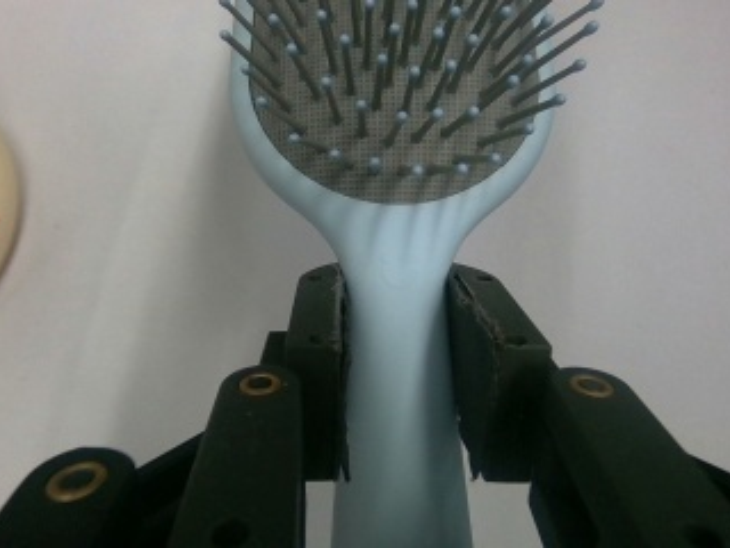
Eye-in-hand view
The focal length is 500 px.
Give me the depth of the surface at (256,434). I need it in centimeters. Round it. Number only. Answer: 6
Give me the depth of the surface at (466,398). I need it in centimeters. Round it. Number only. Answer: 8
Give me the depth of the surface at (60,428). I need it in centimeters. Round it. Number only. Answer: 16
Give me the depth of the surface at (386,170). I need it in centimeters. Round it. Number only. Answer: 9
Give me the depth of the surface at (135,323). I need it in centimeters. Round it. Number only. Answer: 17
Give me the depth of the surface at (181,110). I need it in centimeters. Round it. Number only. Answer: 19
